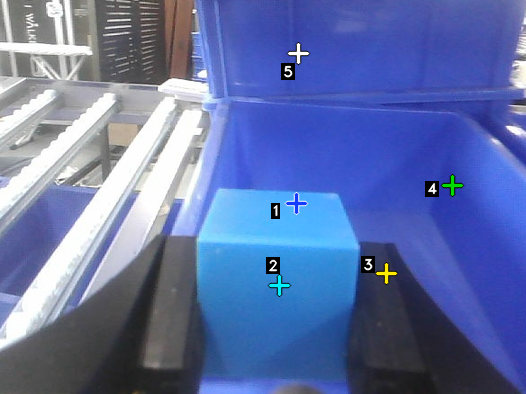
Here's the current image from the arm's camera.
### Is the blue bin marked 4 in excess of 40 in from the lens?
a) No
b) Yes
a

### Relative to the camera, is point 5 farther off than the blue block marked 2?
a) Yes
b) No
a

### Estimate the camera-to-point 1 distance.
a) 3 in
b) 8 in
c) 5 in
c

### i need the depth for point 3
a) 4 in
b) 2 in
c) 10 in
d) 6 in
a

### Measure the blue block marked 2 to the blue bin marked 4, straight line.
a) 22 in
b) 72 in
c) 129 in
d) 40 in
a

